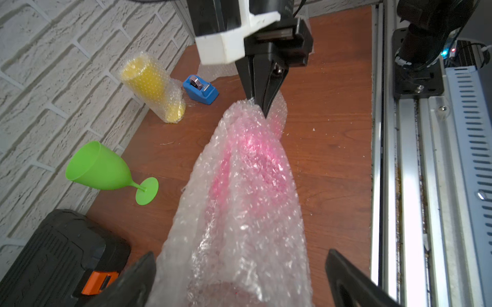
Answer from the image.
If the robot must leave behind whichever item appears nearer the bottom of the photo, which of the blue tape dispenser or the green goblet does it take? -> the blue tape dispenser
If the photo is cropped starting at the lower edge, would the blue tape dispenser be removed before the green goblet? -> no
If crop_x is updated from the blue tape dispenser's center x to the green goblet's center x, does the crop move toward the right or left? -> left
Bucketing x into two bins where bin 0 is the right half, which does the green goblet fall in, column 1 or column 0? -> column 1
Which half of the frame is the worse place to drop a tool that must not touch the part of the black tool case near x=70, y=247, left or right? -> left
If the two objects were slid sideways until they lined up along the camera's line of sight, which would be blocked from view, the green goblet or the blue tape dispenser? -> the blue tape dispenser
